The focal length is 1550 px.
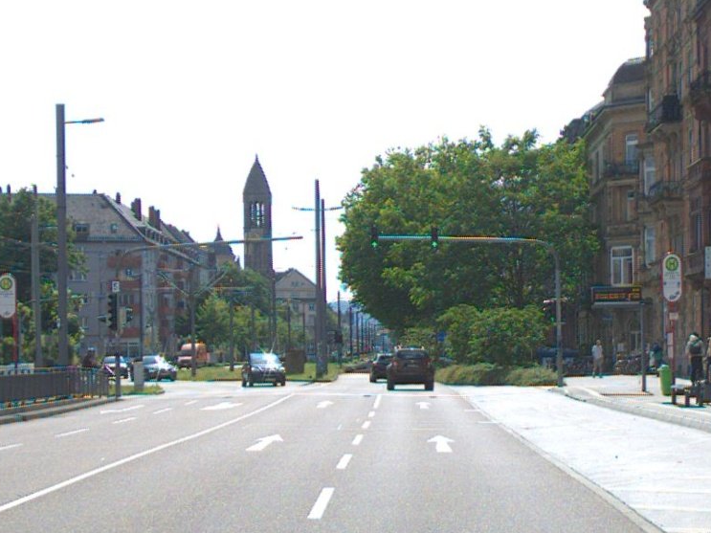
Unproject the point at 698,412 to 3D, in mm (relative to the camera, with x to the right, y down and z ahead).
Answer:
(6809, 2763, 30232)

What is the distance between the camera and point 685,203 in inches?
2869

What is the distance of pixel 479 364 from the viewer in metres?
72.5

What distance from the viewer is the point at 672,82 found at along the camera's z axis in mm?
76075

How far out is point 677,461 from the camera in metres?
19.8

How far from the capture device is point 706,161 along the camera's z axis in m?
63.2

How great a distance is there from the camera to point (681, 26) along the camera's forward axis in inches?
2886

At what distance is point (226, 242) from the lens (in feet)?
192

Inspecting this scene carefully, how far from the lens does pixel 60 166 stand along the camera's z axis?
4906 cm

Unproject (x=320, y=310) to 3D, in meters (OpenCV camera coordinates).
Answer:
(-1.80, 2.17, 80.16)

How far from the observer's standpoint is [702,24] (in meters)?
69.5

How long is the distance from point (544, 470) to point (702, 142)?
5262 centimetres

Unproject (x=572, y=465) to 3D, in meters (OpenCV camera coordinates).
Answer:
(2.87, 2.50, 20.18)

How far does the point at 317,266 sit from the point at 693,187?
74.7 ft
